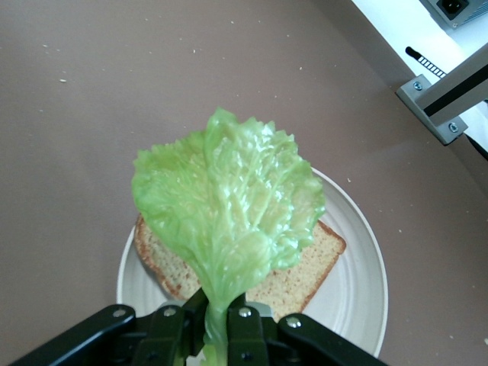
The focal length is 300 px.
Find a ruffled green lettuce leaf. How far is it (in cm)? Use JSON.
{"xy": [229, 198], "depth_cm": 12.9}
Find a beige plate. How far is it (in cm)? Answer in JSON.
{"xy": [360, 263], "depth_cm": 24.2}
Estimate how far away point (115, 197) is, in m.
0.235
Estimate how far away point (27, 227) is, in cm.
21.6
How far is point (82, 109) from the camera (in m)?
0.252
